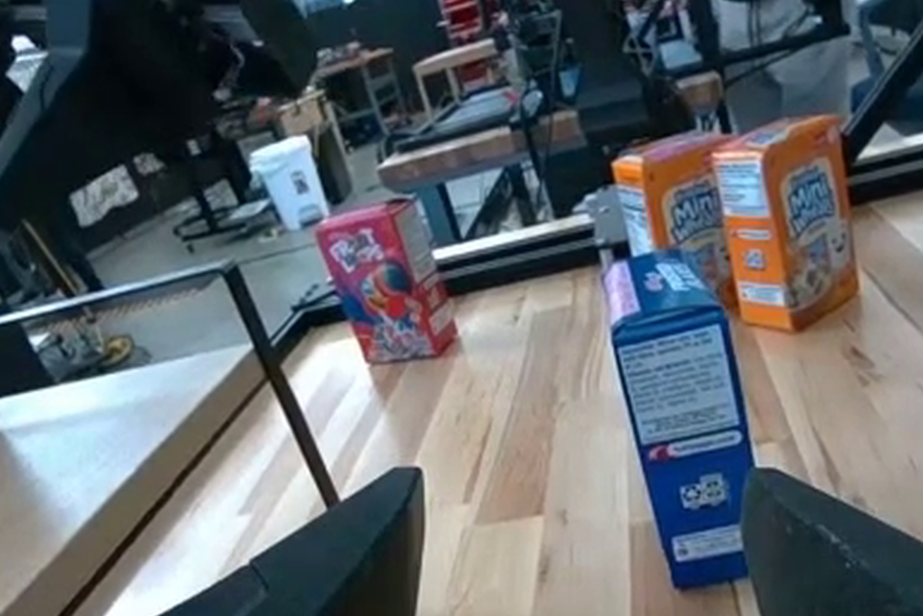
The estimated width of the blue box at (674,355) is 4.1 cm.
The maximum extent of the blue box at (674,355) is roughly 13.9 cm.
The segment joining the orange cereal box at (782,176) and the blue box at (674,355) has a length of 24.5 cm.
The blue box at (674,355) appears at a camera distance of 27.9 cm.
The range from the camera to the orange cereal box at (782,176) is 47.0 cm.
